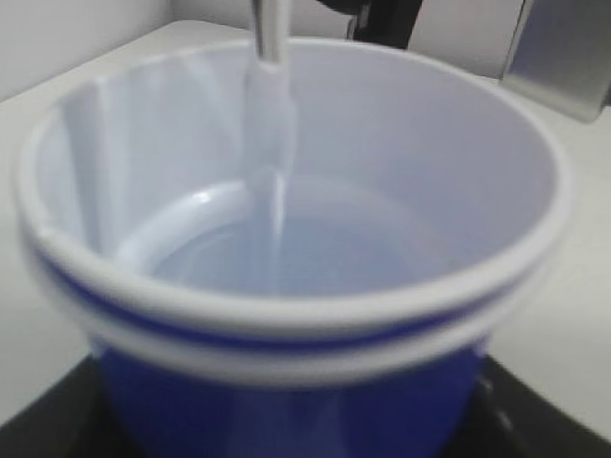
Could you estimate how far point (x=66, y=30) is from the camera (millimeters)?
532 millimeters
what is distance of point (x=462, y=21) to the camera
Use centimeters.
65.1 centimeters
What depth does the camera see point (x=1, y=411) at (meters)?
0.254 meters
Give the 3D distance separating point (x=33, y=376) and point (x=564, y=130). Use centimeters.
46.6 centimeters
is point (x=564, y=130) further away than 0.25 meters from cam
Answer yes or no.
yes
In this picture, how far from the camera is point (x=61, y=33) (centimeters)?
52.6 centimeters
